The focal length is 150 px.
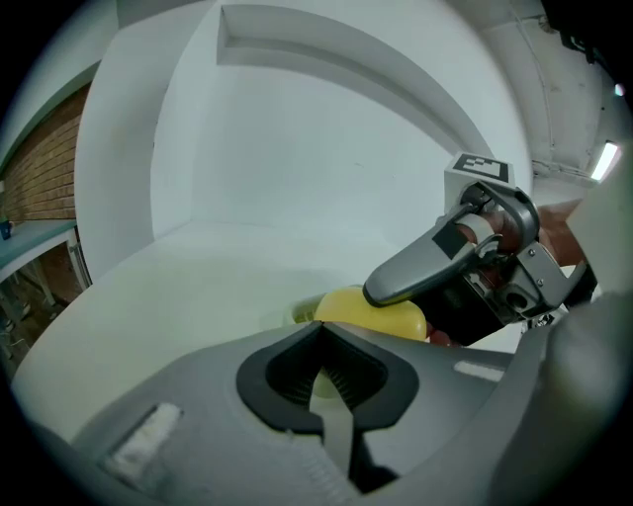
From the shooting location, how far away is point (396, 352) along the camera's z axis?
60mm

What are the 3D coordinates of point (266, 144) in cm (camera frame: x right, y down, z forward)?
(-16.3, -33.6, 40.4)

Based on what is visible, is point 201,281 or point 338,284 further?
point 338,284

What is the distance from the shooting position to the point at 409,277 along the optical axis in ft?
0.258

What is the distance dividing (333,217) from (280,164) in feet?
0.885

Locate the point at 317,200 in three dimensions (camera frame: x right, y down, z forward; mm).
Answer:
(0, -180, 521)

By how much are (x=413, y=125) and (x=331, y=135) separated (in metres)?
0.425

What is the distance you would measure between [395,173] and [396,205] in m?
0.140

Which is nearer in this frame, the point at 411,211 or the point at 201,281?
the point at 201,281

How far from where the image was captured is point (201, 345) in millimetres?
101

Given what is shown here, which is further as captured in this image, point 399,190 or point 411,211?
point 411,211

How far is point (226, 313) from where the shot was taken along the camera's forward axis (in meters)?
0.145

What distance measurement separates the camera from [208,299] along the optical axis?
155 millimetres

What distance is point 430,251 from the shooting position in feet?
0.254

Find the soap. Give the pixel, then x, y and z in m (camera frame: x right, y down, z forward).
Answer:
(381,315), at (0.048, 0.050, 0.102)

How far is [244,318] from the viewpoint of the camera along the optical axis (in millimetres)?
147

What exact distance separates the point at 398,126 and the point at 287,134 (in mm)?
466

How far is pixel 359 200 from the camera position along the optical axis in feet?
1.844
